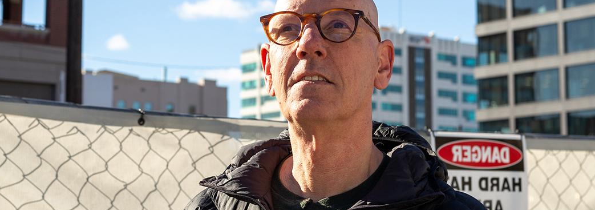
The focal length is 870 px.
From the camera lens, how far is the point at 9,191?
3435mm

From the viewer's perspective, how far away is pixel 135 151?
370cm

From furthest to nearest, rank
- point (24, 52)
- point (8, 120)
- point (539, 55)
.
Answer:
point (539, 55)
point (24, 52)
point (8, 120)

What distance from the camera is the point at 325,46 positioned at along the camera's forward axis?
2.13m

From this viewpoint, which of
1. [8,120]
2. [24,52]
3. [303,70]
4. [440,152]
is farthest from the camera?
[24,52]

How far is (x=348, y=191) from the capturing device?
2.23 metres

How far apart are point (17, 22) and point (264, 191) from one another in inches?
1224

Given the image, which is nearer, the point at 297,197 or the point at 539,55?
the point at 297,197

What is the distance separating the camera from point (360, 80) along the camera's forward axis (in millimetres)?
2151

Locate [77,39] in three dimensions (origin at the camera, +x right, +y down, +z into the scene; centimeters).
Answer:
(-232, -69, 922)

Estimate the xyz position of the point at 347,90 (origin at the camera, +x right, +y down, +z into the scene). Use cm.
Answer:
(12, -3, 212)

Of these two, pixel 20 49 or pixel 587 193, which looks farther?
pixel 20 49

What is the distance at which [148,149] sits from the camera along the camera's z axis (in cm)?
373

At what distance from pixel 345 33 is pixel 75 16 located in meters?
7.78

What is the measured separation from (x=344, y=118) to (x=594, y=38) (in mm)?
51765

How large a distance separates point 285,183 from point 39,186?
1.48m

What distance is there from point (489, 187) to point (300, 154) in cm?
233

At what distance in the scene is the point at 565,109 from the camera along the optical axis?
50.9 metres

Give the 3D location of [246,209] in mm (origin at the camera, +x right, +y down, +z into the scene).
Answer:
(-136, 276, 2316)

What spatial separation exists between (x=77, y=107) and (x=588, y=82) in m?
50.2

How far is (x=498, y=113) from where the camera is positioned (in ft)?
179

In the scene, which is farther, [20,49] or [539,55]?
[539,55]

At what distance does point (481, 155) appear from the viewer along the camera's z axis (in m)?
4.39
